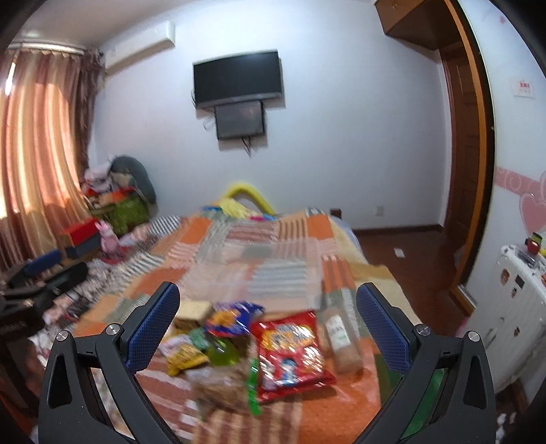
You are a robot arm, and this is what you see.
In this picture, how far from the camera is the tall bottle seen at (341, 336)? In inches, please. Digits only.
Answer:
10.0
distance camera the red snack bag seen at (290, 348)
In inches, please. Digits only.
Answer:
9.1
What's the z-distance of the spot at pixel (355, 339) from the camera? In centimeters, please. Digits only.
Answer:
27.0
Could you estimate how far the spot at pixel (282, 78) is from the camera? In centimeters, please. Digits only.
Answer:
143.7
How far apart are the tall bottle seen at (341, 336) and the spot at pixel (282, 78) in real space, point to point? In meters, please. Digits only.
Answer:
1.820
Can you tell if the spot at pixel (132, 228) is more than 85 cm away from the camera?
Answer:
Yes
